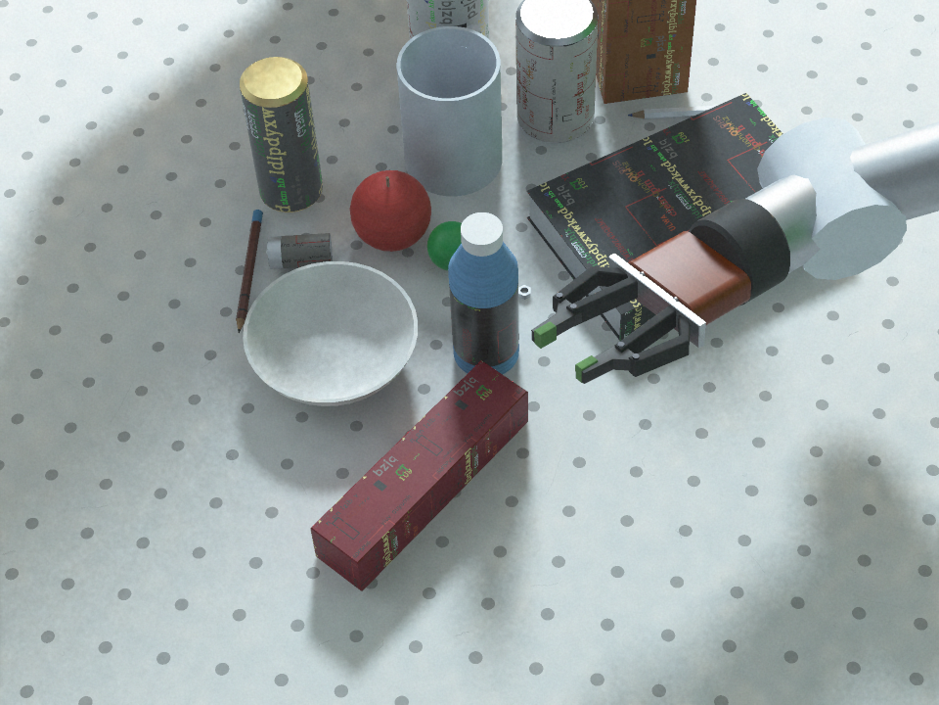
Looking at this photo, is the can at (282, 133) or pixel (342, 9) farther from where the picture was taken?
pixel (342, 9)
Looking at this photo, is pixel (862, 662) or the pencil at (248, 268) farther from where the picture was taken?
pencil at (248, 268)
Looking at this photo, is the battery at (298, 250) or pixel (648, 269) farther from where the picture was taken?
battery at (298, 250)
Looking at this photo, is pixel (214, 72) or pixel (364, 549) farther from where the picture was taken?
pixel (214, 72)
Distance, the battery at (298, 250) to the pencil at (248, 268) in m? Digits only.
0.04
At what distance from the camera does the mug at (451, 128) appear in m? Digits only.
1.46
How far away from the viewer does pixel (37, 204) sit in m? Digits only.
1.54
